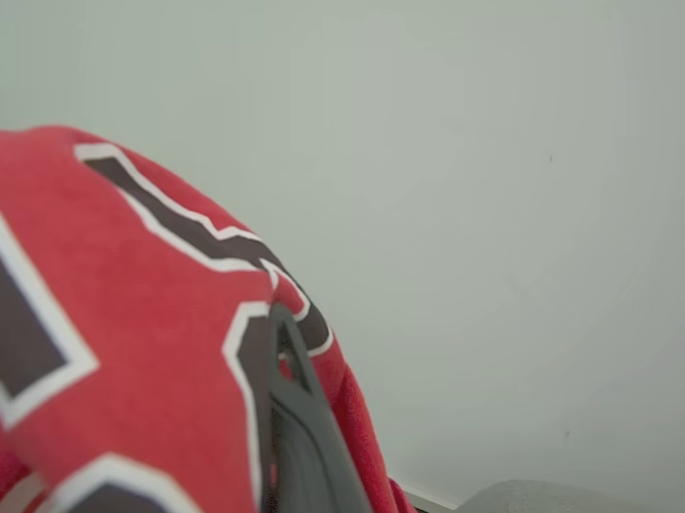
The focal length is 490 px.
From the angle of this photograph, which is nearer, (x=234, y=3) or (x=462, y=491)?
(x=234, y=3)

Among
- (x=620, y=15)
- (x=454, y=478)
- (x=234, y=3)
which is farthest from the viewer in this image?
(x=454, y=478)

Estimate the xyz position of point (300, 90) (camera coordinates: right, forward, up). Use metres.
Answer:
(-0.058, 0.655, 0.222)

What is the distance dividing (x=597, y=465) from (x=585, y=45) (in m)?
0.53

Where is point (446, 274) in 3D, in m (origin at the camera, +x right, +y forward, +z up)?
(0.135, 0.665, -0.024)

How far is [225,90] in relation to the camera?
0.68 meters

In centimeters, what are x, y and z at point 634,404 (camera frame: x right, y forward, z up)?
(36.4, 64.7, -18.7)

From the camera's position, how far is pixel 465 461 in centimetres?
72.6

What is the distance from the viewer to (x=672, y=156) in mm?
573

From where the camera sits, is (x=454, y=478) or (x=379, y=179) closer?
(x=379, y=179)

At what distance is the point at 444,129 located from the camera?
0.62 meters

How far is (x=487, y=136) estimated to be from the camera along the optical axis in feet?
2.01

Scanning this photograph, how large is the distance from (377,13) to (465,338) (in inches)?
16.88

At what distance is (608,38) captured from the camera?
561 millimetres

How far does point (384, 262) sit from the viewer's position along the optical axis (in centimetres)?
68.2

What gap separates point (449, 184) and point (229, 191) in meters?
0.31

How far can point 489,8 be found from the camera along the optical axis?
581 millimetres

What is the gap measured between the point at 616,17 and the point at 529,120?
0.413 feet

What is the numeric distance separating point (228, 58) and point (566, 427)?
68.0 centimetres

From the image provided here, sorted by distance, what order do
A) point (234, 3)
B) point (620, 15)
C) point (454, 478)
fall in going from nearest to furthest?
point (620, 15) < point (234, 3) < point (454, 478)

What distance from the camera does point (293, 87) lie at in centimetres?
65.5

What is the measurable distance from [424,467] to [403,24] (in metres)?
0.62

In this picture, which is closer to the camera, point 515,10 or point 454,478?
point 515,10
